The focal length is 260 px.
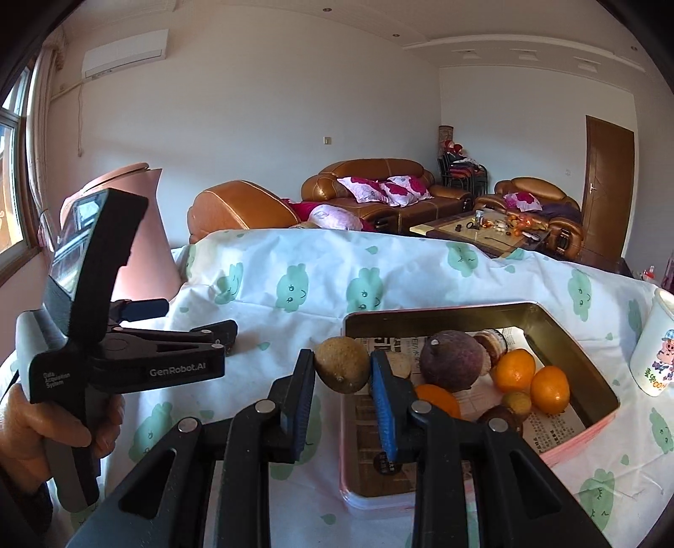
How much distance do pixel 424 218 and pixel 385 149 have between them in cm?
138.1

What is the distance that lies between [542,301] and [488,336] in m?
0.120

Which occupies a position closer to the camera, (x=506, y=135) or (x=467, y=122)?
(x=506, y=135)

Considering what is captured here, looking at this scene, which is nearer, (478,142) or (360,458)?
(360,458)

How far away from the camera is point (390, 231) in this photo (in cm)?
221.7

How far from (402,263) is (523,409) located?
0.202 meters

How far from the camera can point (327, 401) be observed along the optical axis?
0.187 metres

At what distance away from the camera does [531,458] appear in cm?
4.6

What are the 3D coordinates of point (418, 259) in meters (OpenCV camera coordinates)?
(0.090, -0.035, 0.287)

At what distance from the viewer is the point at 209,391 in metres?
0.193

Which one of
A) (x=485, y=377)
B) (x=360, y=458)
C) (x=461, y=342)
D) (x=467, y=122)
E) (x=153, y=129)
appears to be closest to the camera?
(x=360, y=458)

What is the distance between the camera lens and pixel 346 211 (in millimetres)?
1433

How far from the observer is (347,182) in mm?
2388

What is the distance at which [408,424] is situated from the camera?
0.072m

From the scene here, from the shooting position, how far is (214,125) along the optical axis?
1774 millimetres

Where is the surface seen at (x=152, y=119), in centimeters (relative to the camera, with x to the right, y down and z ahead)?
(-157.4, -143.6, 137.4)

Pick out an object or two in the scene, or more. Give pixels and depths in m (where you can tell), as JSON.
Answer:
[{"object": "purple fruit", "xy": [453, 361], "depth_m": 0.165}, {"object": "brownish-green oval fruit", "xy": [342, 373], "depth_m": 0.109}, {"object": "pink tin", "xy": [569, 333]}, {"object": "white printed cup", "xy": [657, 346]}]

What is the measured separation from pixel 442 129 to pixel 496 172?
1250mm
